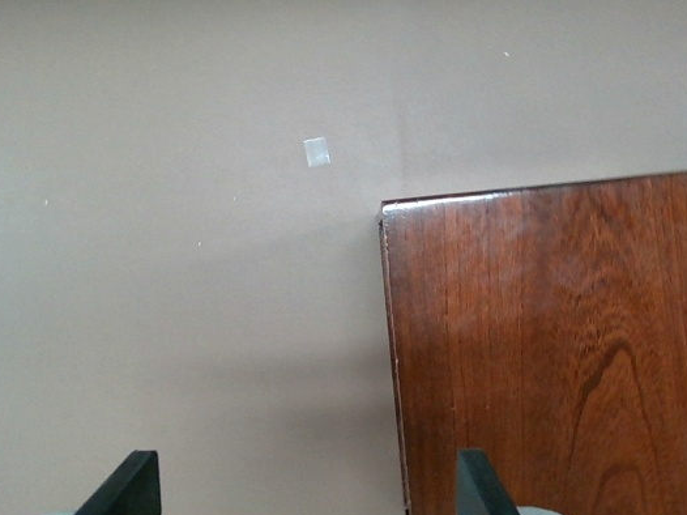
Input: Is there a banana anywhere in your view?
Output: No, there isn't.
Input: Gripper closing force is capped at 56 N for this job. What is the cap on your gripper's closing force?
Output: 56 N
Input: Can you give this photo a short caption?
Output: A glossy reddish-brown wooden object sits on a plain greyish surface near two dark gripper fingers.
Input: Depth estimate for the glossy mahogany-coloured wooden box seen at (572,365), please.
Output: 35.1 centimeters
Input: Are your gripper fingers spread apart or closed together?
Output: My gripper fingers are spread apart.
